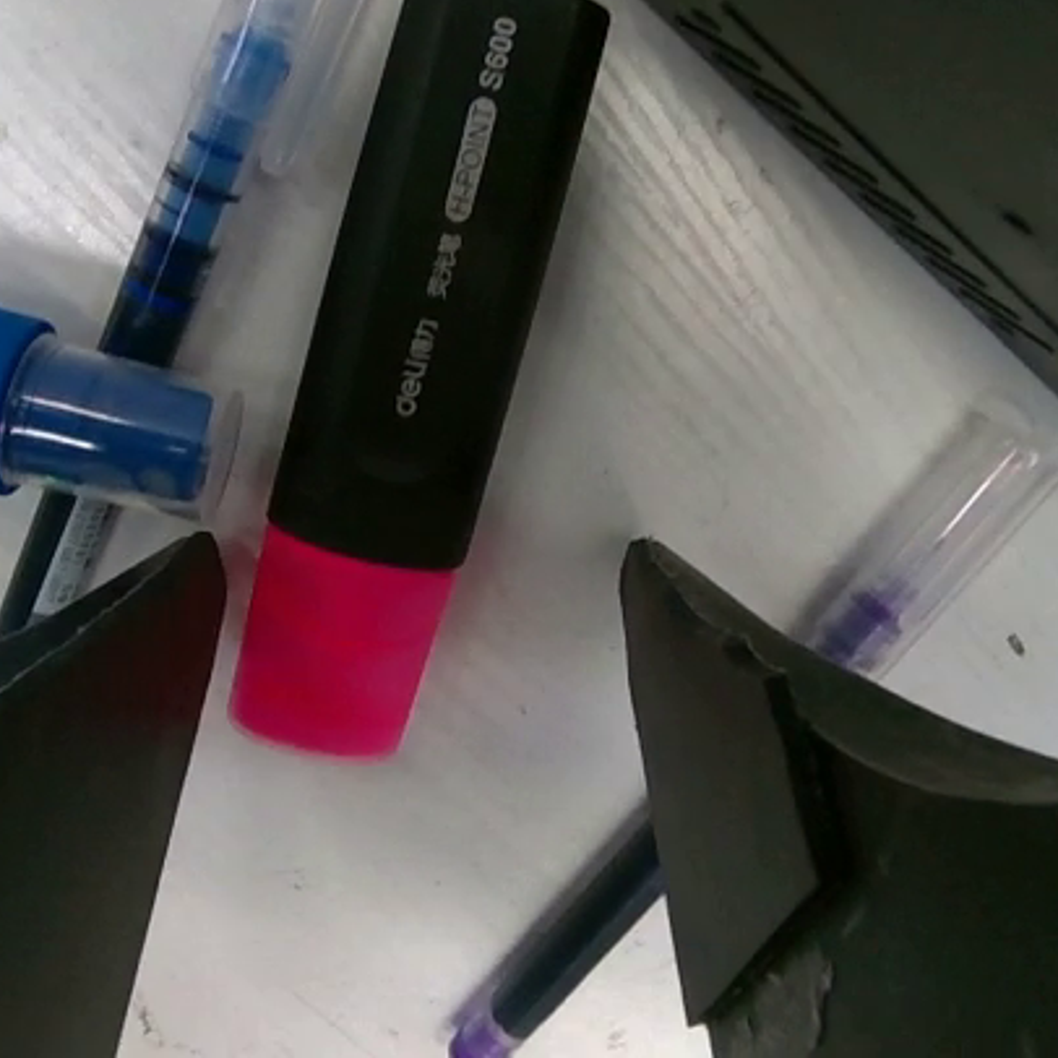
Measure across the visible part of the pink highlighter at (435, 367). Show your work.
True size ≈ 2.5 cm
Edge pixels: (314, 335), (510, 388)
Apparent size = sqrt((510 - 314)^2 + (388 - 335)^2) = 203 px
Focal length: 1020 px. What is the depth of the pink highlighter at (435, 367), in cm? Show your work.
Distance = focal length * true size / apparent size = 1020 * 2.5 / 203 = 12.6 cm
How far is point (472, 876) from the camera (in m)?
0.173
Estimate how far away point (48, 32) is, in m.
0.124
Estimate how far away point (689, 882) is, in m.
0.111
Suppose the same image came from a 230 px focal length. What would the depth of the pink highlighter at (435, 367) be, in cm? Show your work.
Distance = focal length * true size / apparent size = 230 * 2.5 / 203 = 2.8 cm
